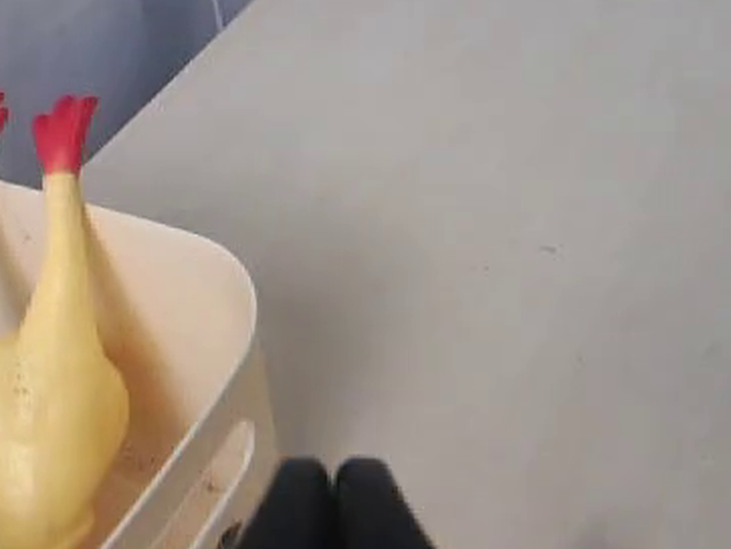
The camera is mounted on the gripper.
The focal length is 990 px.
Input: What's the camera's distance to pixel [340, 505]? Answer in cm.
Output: roughly 10.3 centimetres
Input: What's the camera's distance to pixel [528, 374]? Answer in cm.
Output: roughly 49.6 centimetres
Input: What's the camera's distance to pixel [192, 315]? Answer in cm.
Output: roughly 39.4 centimetres
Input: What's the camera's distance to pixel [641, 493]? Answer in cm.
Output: roughly 44.1 centimetres
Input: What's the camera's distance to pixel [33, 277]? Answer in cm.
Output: roughly 41.8 centimetres
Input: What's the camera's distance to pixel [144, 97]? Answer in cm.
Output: roughly 87.2 centimetres
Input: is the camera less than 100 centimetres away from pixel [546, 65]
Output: yes
